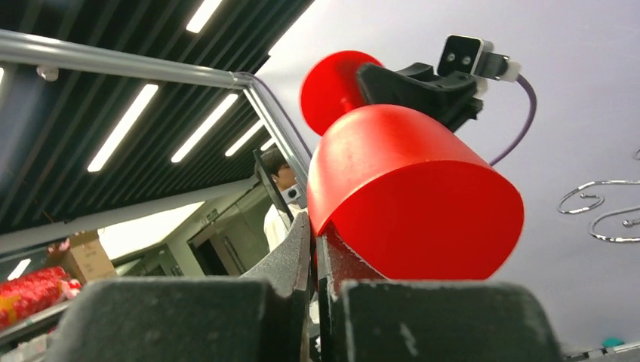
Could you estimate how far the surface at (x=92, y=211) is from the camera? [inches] 142.9 in from the camera.
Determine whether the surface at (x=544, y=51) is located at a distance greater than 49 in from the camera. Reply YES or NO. NO
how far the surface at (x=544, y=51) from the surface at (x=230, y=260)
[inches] roughly 184.0 in
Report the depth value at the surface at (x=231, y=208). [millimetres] Somewhere near 4960 mm.
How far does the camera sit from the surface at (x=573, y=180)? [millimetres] 616 mm or so.
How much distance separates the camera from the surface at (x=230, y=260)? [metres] Around 4.734 m.
